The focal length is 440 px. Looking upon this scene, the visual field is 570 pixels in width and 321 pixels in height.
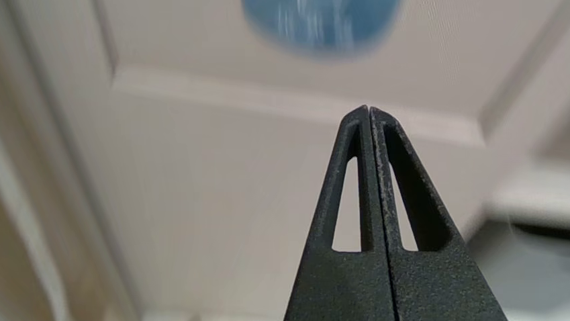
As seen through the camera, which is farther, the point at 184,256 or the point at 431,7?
the point at 184,256

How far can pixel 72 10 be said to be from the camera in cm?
28.6

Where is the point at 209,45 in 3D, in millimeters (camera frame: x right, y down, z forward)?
(-52, -80, 308)

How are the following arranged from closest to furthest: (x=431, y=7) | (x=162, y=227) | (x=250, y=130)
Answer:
(x=431, y=7) < (x=250, y=130) < (x=162, y=227)

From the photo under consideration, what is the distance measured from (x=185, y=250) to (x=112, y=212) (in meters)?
0.100

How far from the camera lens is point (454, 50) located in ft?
0.954

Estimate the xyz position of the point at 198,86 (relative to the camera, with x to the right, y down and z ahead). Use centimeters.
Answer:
(-6.5, -5.7, 34.0)

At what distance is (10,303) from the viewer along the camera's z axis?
493mm

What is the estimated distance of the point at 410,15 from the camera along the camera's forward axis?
27.0cm

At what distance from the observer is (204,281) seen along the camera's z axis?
0.613 m

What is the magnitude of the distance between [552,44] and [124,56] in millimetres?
297

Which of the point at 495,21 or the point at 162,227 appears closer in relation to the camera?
the point at 495,21

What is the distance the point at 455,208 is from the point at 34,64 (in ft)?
1.269

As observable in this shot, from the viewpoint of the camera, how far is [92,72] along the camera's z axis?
326 millimetres

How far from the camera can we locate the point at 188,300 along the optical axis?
675mm

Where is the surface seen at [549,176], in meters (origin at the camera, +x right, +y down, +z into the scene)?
(0.316, 0.019, 0.498)

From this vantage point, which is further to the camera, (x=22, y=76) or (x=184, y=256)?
(x=184, y=256)

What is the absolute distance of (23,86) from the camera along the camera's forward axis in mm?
326

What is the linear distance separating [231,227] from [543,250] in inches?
16.22

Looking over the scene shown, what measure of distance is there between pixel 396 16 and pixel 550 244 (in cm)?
45.9

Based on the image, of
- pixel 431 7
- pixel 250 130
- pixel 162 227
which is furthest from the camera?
pixel 162 227

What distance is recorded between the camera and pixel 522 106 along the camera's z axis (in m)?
0.320

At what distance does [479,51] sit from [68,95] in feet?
0.996
